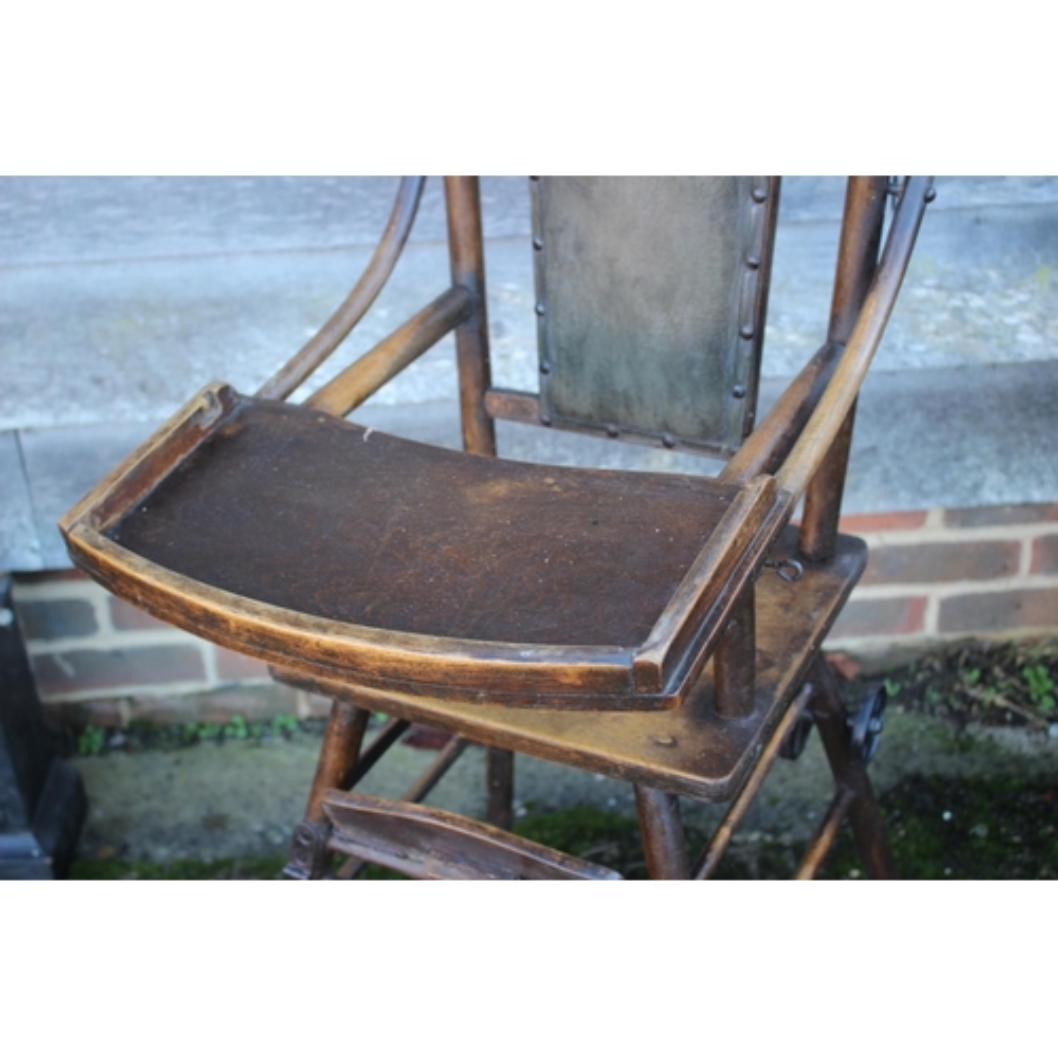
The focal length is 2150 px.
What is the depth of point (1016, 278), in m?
2.20
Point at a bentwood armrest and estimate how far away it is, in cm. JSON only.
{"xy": [858, 341], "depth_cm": 160.0}
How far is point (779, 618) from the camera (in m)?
1.75
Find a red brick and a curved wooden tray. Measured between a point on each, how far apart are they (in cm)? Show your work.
Red brick: pixel (117, 669), depth ~ 249.7 cm
Curved wooden tray: pixel (424, 555), depth ~ 155.9 cm
Difference across the image ~ 42.8 cm
Depth difference = 249.7 - 155.9 = 93.8 cm
Total distance = sqrt(difference across the image**2 + depth difference**2) = sqrt(42.8**2 + 93.8**2) = 103.1 cm
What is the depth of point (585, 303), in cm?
181.2
